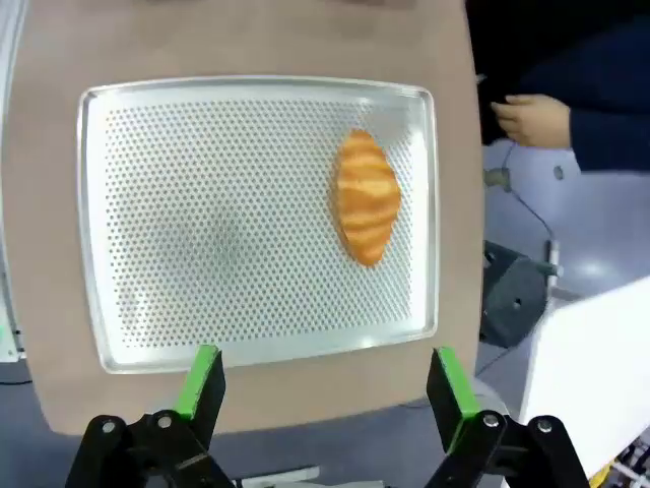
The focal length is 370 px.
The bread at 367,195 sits 36.3 centimetres from the camera.
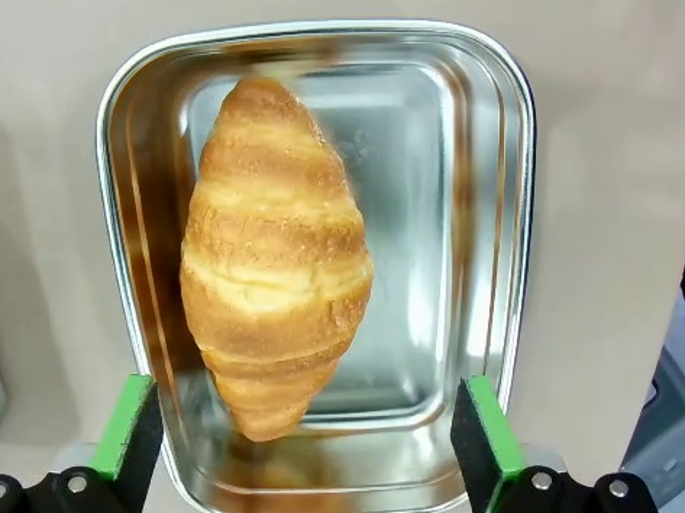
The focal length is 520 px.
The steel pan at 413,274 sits 21.6 centimetres from the camera.
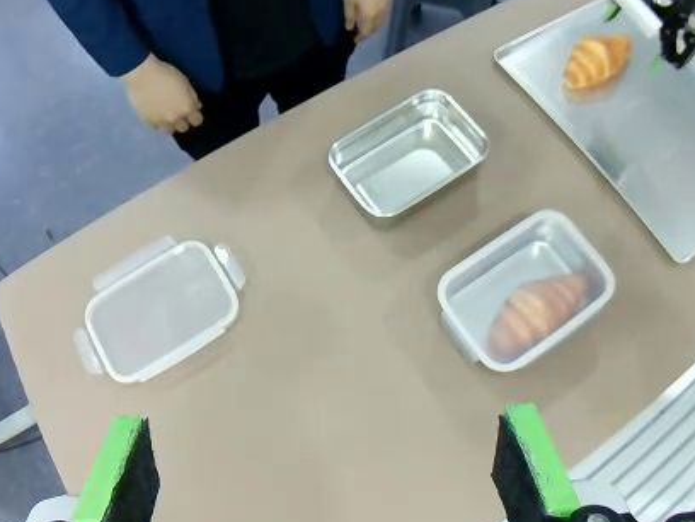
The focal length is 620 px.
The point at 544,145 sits 81.4 centimetres from the camera.
